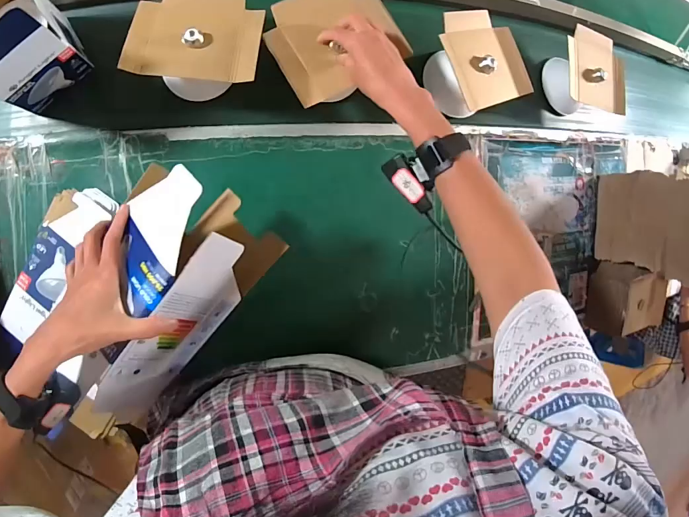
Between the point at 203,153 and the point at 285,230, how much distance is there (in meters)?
0.165

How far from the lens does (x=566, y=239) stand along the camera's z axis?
0.724 meters

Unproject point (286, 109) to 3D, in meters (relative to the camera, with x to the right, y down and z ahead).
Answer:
(-0.090, -0.232, 0.607)

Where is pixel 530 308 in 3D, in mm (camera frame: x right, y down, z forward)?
(150, 45, 307)

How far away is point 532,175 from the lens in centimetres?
68.7

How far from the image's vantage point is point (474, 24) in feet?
1.676

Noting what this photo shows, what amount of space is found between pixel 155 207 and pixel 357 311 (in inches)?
14.84

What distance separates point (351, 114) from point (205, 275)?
365 millimetres

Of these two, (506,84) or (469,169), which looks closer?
(469,169)

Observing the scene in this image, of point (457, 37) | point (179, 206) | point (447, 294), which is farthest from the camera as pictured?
point (447, 294)

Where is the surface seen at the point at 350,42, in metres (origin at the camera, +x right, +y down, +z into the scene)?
(0.011, -0.240, 0.413)

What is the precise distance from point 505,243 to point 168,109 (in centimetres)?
55.8

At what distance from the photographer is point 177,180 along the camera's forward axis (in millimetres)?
349

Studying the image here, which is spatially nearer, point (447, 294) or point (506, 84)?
point (506, 84)

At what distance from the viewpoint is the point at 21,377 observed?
0.833 ft

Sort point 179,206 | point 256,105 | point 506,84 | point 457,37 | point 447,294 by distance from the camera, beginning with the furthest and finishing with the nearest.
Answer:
point 447,294, point 256,105, point 506,84, point 457,37, point 179,206

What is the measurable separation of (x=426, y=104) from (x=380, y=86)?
0.052 metres

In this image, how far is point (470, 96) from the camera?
50.6 centimetres

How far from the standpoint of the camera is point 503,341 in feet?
1.026

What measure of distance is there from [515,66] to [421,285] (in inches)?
15.05

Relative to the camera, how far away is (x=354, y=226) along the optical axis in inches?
24.39

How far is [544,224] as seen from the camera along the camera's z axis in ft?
2.272

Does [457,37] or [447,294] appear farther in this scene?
[447,294]
